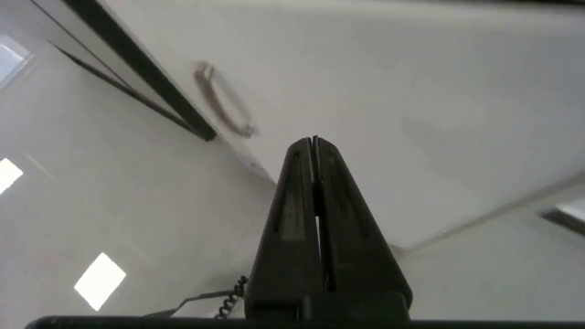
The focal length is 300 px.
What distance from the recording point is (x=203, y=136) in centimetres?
106.0

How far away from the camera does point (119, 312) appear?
96.0cm

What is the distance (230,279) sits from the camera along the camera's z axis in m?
0.909

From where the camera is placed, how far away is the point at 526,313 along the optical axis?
0.694 m

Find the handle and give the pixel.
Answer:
(213, 99)
